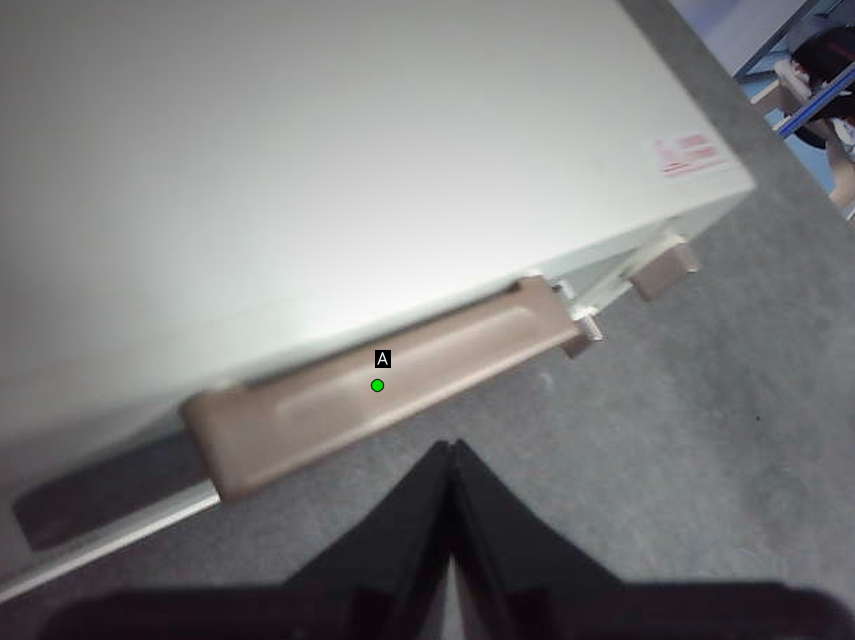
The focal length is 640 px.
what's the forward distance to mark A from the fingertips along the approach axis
5.1 cm along the approach axis.

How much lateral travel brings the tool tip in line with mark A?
About 2.0 cm to the left.

